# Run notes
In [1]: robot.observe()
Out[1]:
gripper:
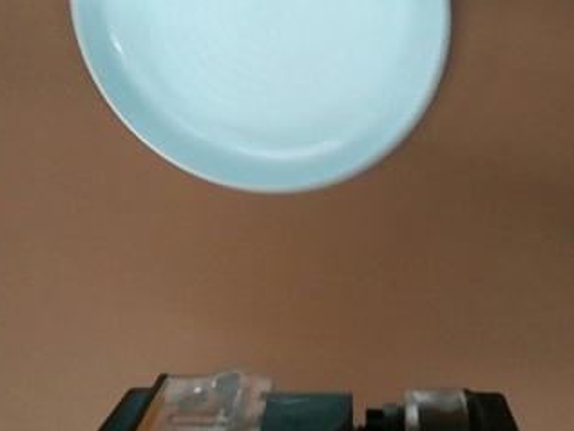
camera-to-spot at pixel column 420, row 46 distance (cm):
34.1
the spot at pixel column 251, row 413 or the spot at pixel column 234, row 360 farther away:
spot at pixel column 234, row 360
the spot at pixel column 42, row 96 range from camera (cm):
40.3
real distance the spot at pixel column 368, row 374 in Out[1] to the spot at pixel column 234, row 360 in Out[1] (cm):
8.9
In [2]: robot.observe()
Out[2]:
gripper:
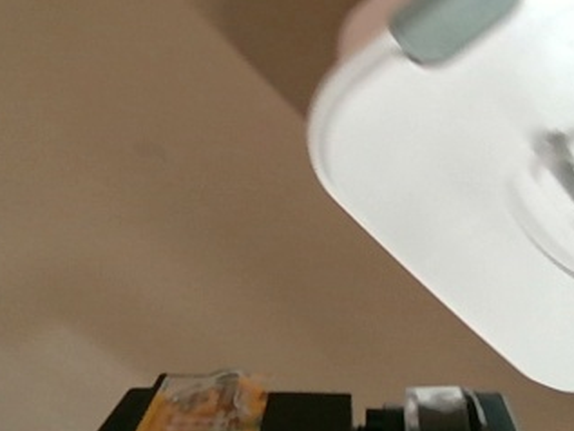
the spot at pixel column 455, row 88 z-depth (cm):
35.1
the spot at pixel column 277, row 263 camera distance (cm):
62.0
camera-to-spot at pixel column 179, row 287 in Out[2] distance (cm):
63.4
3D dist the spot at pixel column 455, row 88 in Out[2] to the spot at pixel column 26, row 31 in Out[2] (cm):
30.8
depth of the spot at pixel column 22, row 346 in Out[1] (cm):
49.5
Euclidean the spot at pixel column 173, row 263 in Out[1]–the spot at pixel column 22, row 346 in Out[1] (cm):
13.3
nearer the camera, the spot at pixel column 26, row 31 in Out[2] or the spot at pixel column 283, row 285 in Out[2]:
spot at pixel column 26, row 31 in Out[2]
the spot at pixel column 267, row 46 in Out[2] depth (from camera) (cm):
50.2
